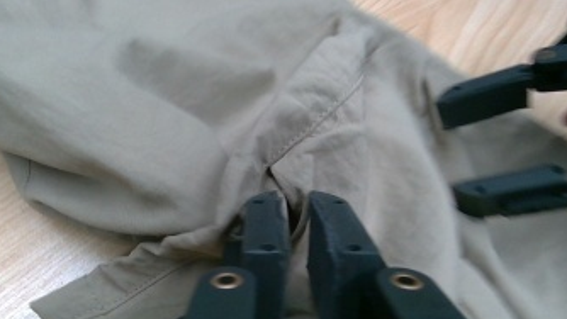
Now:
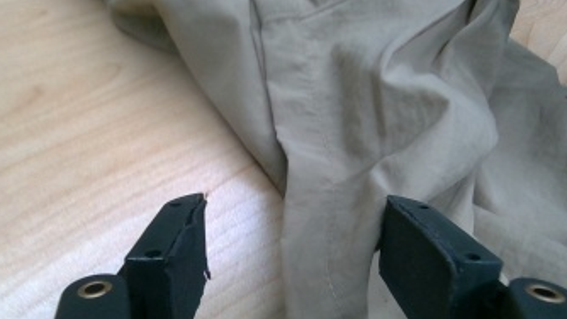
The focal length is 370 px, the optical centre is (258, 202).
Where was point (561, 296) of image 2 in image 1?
on the gripper
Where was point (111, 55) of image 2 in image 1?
out of view
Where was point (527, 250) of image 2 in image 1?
hidden
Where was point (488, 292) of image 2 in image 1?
on the gripper
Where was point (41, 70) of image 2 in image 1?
out of view
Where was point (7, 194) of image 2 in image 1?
out of view
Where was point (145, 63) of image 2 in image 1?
out of view
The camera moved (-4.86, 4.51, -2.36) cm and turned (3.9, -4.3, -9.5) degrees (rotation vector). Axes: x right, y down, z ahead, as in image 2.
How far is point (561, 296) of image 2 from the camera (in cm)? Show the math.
Same point in image 1: it moves with the camera, so can't triangulate
Estimated depth ≈ 6.4 cm
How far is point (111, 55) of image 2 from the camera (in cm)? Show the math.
Same point in image 1: out of view, so can't triangulate
Estimated depth ≈ 21.0 cm
